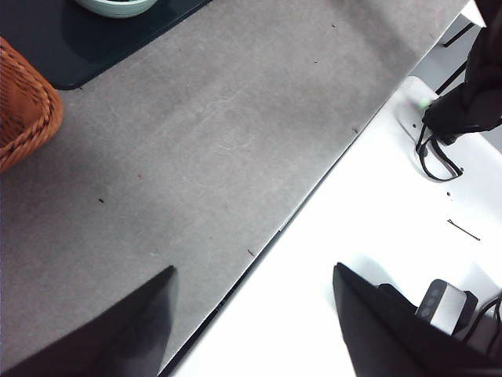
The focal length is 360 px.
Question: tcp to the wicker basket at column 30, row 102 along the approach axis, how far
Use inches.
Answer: about 8.2 inches

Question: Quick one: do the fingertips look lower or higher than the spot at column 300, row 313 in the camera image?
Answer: higher

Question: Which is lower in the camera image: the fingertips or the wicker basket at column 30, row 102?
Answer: the fingertips

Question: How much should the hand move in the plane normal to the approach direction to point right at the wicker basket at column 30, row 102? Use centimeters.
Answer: left by 19.5 centimeters, up by 3.3 centimeters

